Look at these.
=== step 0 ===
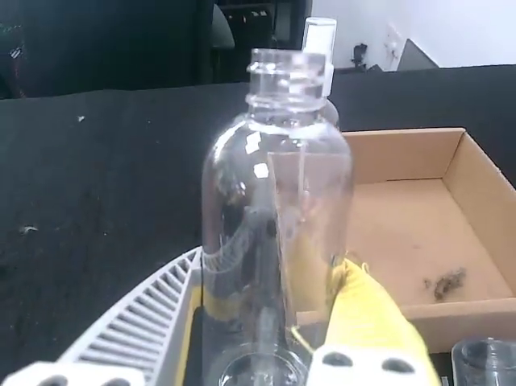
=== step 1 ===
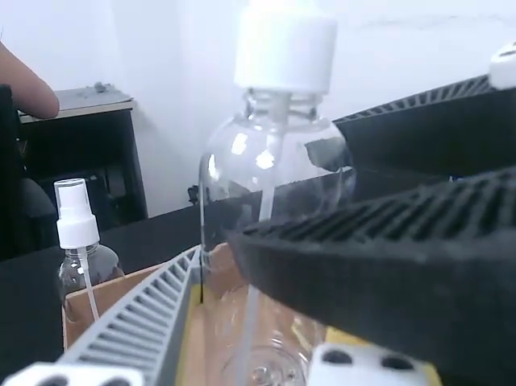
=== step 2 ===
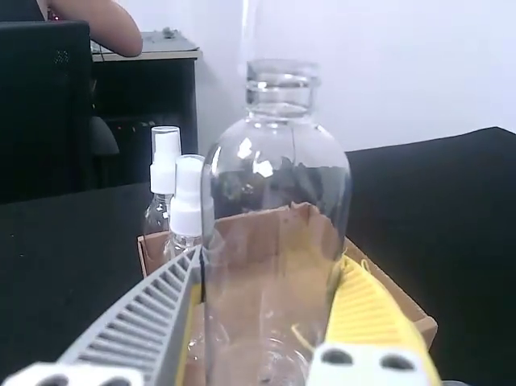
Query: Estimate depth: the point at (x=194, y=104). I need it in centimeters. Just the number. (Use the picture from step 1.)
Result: 165.8
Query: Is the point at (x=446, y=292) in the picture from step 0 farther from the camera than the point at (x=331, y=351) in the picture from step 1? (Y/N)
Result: Y
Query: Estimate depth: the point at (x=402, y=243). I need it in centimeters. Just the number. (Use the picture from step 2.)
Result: 39.8
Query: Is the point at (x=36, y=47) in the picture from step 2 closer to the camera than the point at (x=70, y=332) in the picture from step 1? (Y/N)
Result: N
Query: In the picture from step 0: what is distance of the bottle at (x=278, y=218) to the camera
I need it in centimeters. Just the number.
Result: 9.5
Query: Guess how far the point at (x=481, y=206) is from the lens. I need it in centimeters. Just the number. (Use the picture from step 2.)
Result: 47.2
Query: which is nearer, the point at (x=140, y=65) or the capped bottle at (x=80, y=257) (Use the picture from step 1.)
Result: capped bottle at (x=80, y=257)
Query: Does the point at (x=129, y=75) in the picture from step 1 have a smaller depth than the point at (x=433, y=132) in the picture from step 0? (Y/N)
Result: N
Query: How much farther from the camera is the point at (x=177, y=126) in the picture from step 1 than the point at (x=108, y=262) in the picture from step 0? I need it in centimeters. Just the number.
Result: 145.8
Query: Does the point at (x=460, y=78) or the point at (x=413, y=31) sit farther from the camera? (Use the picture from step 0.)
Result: point at (x=413, y=31)
